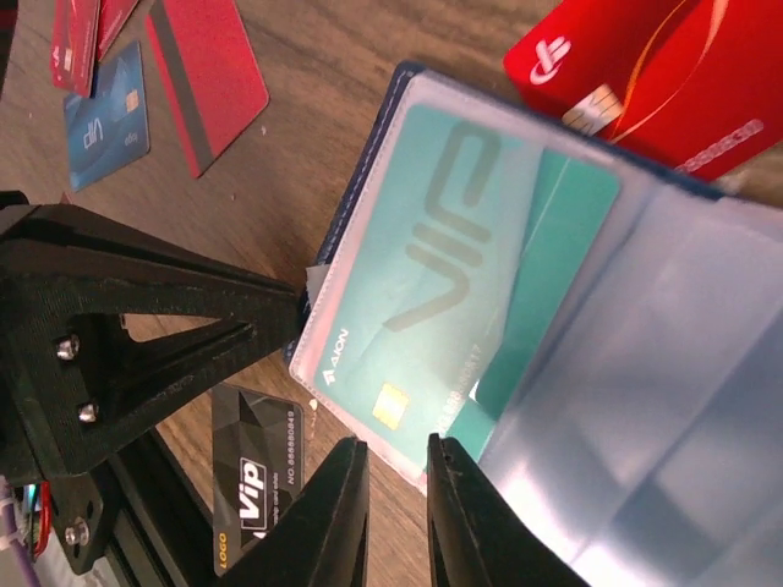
If depth keying removed only the more distant of the teal VIP card at [485, 223] and the blue card at [107, 129], would the blue card at [107, 129] disappear from the picture?
yes

Suppose a hand passes sideways just in front of the lens, blocking the blue card at [107, 129] later than the teal VIP card at [485, 223]. From which side, right or left, did it enter?
right

From the camera's view, would pushing the blue card at [107, 129] on its right side make it slide toward the teal VIP card at [485, 223]?
no

Does the teal VIP card at [485, 223] miss out on being the more distant of it and the blue card at [107, 129] from the lens?
yes

